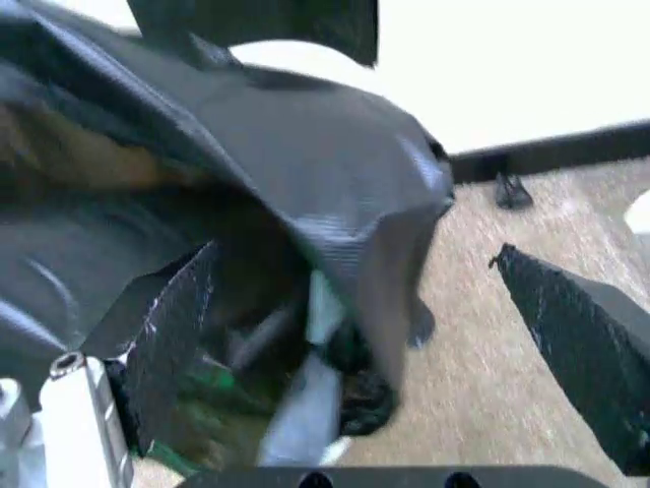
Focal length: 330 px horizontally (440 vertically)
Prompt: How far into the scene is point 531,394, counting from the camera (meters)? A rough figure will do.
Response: The depth is 0.37 m.

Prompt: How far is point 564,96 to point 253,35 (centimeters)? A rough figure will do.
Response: Somewhere around 44 cm.

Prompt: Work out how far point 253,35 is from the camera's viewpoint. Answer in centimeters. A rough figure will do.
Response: I'd estimate 40 cm.

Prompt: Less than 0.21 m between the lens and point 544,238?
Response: no

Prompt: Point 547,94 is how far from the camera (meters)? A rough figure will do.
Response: About 0.46 m.

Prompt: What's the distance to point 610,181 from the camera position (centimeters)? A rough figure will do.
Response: Roughly 51 cm from the viewpoint.

